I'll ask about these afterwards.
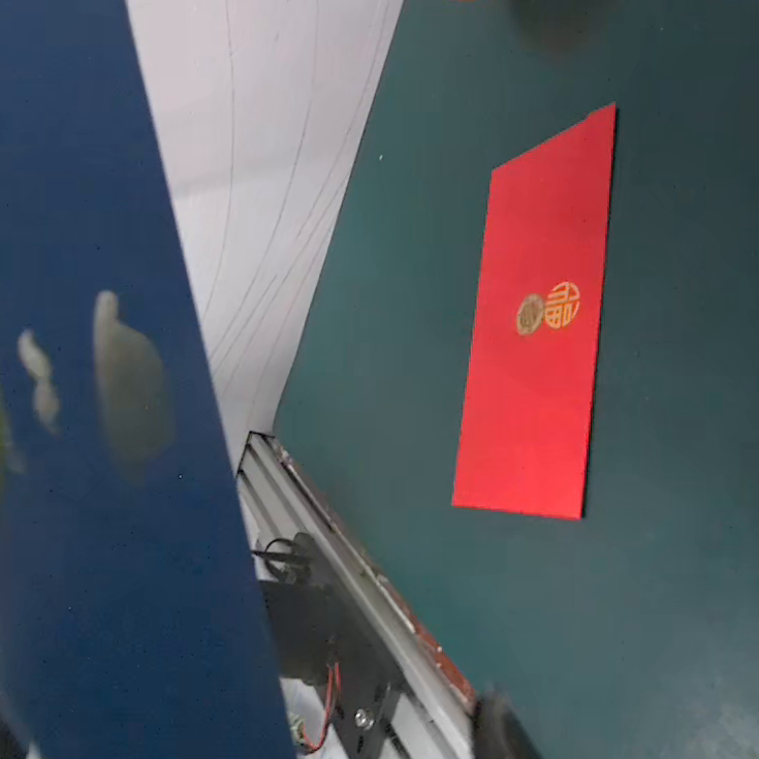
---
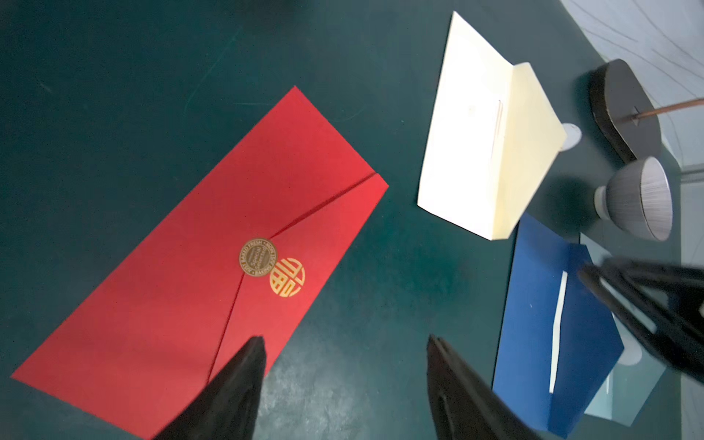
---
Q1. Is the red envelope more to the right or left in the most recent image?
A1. left

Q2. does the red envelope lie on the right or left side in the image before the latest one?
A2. right

